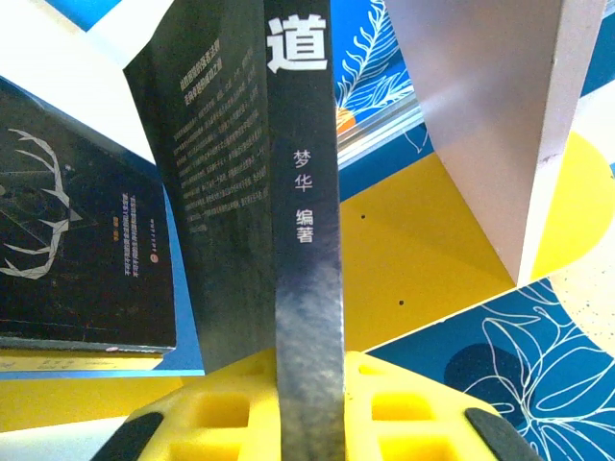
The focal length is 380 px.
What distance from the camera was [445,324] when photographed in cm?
54.9

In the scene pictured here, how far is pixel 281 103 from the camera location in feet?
0.22

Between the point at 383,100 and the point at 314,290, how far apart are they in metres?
0.63

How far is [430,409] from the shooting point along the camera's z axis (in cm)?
7.0

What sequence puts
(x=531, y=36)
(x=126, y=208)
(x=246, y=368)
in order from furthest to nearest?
(x=126, y=208), (x=531, y=36), (x=246, y=368)

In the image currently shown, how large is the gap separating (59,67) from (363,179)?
468 mm

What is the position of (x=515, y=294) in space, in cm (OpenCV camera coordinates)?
(28.9, 9.0, 52.2)

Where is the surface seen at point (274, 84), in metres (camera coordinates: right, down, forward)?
(-0.006, -0.026, 0.067)

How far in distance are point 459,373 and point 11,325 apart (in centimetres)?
52.1

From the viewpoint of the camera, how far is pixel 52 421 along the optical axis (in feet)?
1.00

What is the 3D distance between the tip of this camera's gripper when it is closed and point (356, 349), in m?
0.40

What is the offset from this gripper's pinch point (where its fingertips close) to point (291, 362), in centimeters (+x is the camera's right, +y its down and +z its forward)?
(-0.5, -1.1, -2.5)

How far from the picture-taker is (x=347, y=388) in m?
0.07

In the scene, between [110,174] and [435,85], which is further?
[435,85]

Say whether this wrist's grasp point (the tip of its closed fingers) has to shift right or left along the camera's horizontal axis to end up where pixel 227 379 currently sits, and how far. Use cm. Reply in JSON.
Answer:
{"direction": "left", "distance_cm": 1.8}

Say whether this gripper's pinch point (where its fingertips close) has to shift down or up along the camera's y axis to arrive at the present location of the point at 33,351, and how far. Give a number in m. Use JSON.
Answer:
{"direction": "down", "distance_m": 0.022}

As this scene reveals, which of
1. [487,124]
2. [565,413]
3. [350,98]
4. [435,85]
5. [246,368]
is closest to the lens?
[246,368]

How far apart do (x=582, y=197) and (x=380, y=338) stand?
0.28 meters

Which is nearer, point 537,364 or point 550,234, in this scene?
point 550,234

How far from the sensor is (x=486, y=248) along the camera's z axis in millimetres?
428

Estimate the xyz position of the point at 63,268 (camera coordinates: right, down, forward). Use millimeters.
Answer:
(-126, 20, 193)

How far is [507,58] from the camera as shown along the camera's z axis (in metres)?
0.13

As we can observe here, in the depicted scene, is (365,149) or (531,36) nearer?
(531,36)

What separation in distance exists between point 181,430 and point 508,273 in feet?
1.40

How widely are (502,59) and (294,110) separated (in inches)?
4.39

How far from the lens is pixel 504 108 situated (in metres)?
0.16

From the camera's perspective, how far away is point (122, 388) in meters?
0.37
